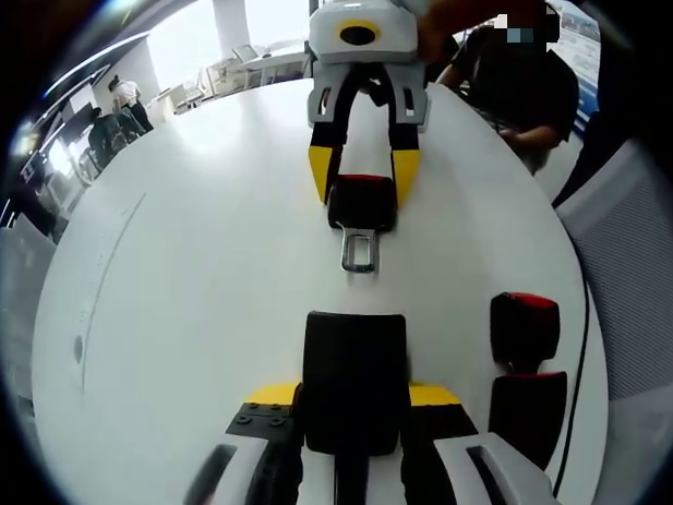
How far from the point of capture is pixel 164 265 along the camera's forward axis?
0.600 ft

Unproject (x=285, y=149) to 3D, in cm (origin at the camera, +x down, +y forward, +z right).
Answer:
(-12.8, 26.4, -6.5)

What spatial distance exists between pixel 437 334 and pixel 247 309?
0.13m

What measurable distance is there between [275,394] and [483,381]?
0.420 feet

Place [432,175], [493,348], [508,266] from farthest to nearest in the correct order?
[432,175] > [508,266] > [493,348]

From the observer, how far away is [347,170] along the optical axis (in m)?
0.23

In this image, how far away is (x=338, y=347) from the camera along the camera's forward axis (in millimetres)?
100

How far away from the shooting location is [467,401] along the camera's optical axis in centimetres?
10.5

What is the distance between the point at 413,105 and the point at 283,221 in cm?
14.5

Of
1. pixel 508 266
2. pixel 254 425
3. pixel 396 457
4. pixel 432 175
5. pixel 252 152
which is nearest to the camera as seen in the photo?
pixel 254 425

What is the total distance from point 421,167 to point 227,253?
0.692 ft

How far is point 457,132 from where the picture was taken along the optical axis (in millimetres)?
281

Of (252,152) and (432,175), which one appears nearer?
(432,175)

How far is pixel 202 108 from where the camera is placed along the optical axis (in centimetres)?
48.8

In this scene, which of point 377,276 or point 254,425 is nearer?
point 254,425

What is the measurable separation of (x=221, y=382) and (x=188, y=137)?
45.7 cm

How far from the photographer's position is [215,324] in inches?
5.82

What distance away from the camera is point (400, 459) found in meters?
0.09

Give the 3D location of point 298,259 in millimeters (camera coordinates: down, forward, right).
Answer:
(5, 173, -29)

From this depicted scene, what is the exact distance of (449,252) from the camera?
6.56 inches

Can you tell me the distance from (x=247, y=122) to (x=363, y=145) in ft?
0.76

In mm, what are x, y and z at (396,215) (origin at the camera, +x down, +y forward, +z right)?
(-32, 190, 50)

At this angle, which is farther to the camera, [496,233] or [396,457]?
[496,233]
